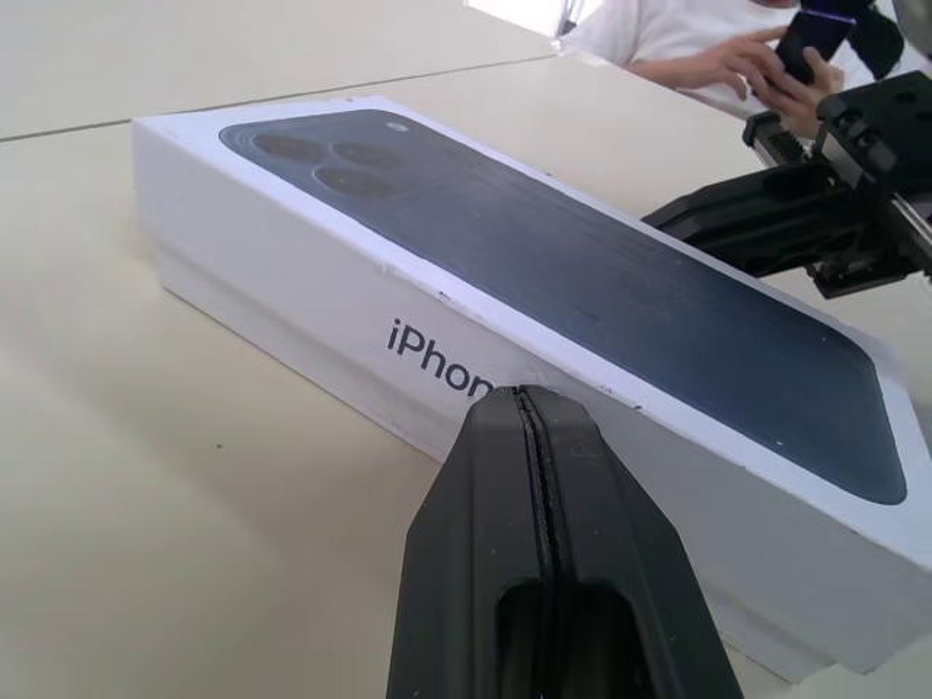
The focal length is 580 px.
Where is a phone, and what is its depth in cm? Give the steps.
Location: (447, 219)
Edge pixels: (300, 118), (892, 438)
Size in the image = sqrt((892 - 300)^2 + (438 - 118)^2) = 673 px
Actual size ≈ 16.5 cm
Depth = focal length * actual size / size in the image = 580 * 16.5 / 673 = 14.2 cm
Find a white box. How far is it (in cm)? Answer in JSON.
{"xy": [817, 554], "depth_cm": 9.2}
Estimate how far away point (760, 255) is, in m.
0.174
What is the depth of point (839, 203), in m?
0.163
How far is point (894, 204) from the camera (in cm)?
15.6
